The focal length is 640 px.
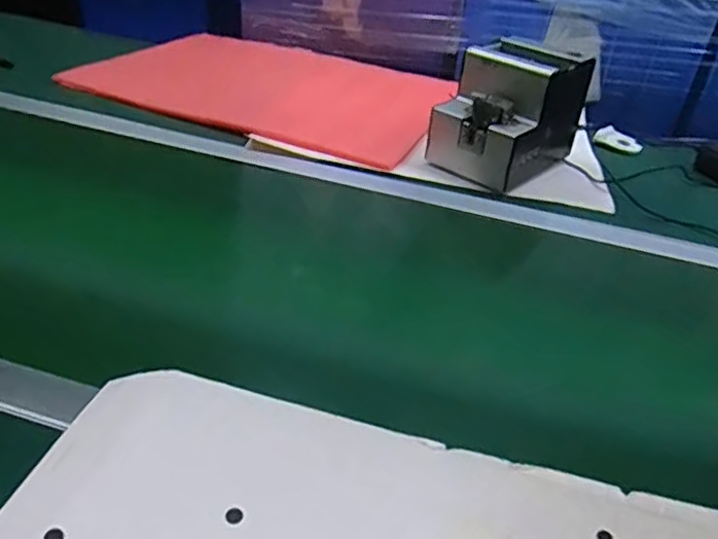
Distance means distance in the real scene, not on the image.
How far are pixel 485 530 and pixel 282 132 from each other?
67.3cm

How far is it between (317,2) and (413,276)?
1.755ft

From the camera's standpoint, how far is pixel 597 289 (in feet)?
3.895

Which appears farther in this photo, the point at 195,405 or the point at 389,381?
the point at 389,381

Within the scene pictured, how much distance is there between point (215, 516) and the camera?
395 mm

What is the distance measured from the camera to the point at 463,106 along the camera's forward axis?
819 mm

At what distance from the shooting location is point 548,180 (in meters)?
0.870

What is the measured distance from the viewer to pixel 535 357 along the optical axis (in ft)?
4.037

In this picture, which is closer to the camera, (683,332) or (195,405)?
(195,405)

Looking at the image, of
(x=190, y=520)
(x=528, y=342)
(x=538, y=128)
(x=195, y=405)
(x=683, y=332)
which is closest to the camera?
(x=190, y=520)

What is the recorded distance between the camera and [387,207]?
1.207 m

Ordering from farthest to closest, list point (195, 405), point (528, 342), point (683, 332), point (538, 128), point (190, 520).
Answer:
point (528, 342) > point (683, 332) > point (538, 128) > point (195, 405) > point (190, 520)

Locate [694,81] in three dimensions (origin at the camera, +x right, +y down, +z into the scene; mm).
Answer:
(562, -314, 1077)

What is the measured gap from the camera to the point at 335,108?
1.004 meters

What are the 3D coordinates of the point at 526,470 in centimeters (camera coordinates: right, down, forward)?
(11.5, 13.8, 44.3)

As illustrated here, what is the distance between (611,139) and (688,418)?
49.5 centimetres

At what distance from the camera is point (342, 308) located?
4.145ft

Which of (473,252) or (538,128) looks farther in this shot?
(473,252)

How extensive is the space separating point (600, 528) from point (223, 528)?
238 mm

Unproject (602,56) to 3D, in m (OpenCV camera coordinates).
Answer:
(0.413, -0.362, 1.094)

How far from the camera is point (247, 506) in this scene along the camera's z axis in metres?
0.402

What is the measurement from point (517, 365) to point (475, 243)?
0.249 metres

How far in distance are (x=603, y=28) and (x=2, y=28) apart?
4.132ft
